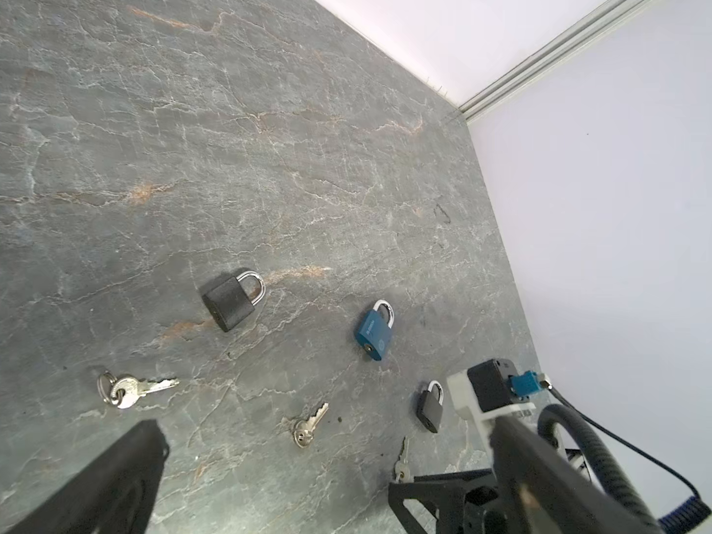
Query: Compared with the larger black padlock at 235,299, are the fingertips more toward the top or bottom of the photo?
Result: Bottom
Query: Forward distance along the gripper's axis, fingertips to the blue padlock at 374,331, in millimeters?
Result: 210 millimeters
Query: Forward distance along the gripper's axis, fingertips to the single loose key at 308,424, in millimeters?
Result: 126 millimeters
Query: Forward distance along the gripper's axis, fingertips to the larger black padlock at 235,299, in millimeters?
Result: 155 millimeters
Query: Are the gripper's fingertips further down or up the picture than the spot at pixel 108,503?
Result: Up
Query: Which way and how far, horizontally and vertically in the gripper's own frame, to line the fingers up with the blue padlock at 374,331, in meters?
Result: 0.060 meters right / 0.135 meters down
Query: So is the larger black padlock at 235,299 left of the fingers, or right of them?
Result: Left
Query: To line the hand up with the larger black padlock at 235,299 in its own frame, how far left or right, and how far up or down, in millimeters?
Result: 64 millimeters left / 59 millimeters down
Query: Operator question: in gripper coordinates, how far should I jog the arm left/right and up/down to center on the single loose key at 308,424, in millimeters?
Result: 8 millimeters left / 157 millimeters down
